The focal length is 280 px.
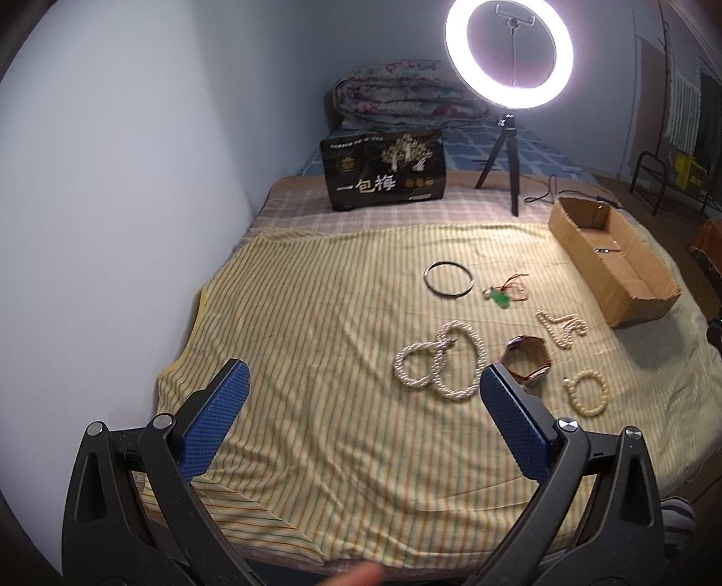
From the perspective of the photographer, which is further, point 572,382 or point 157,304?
point 157,304

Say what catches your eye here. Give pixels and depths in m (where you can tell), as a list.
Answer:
- ring light (508, 54)
- striped sheet (316, 316): 0.350 m
- cardboard box (617, 266)
- scattered jewelry (439, 360): 0.284 m

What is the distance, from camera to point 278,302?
1.213 feet

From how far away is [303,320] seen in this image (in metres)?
0.347

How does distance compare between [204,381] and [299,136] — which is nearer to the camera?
[204,381]

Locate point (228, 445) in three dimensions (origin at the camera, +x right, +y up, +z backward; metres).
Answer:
(-0.139, -0.169, -0.231)

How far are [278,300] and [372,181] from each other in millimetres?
292

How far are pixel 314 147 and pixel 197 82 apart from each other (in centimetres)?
65.5

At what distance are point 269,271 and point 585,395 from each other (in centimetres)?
47.0

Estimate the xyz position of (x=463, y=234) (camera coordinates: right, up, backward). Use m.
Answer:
(0.172, 0.085, -0.443)

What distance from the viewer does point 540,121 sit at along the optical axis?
133.1 cm

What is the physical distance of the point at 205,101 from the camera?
35.2 centimetres

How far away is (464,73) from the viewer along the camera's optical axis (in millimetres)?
351

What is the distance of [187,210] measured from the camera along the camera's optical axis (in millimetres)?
357

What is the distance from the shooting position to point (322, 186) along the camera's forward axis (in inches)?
24.92

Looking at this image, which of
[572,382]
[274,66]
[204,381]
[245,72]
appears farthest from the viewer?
[274,66]

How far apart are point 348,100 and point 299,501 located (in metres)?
1.286

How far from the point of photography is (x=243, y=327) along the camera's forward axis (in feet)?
1.134
